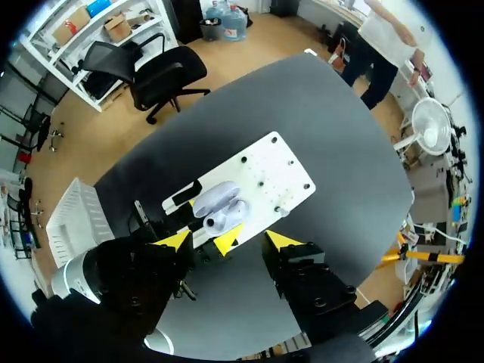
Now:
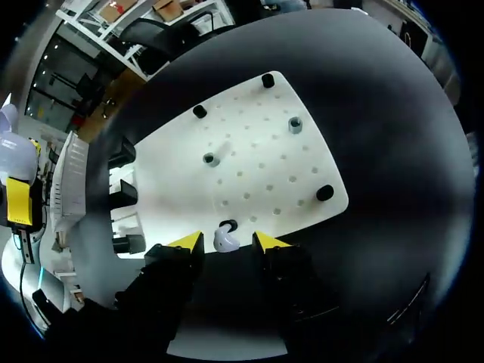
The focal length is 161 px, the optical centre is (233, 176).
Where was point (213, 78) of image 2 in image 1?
[236, 133]
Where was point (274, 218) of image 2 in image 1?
[292, 200]
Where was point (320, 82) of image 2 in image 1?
[295, 135]
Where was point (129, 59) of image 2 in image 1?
[77, 85]
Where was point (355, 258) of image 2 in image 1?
[324, 207]
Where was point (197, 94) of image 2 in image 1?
[229, 145]
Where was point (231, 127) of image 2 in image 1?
[263, 166]
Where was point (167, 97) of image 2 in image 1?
[202, 145]
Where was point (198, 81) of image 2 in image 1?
[225, 134]
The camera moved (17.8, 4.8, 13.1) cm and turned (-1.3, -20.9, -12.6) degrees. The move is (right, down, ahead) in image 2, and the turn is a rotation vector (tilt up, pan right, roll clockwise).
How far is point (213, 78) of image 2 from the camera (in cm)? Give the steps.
In image 1: (236, 133)
Lens distortion: too large to triangulate
Estimated depth ≈ 18.6 cm
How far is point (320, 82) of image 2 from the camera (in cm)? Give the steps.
In image 1: (295, 135)
Lens distortion: too large to triangulate
Estimated depth ≈ 13.5 cm
